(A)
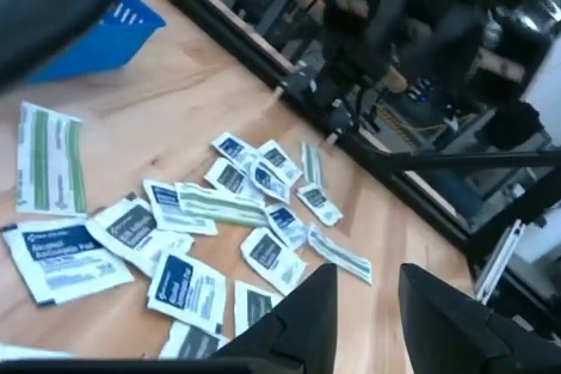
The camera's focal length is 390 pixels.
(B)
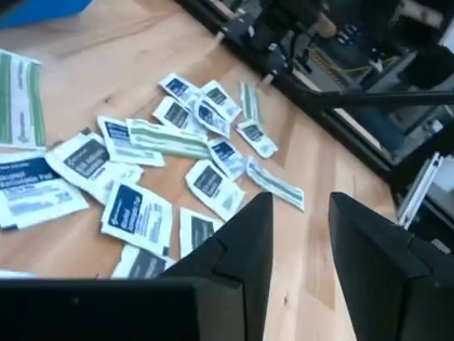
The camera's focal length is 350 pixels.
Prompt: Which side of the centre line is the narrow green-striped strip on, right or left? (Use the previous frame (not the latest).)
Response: Left.

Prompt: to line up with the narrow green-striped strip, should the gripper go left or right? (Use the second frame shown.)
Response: Left.

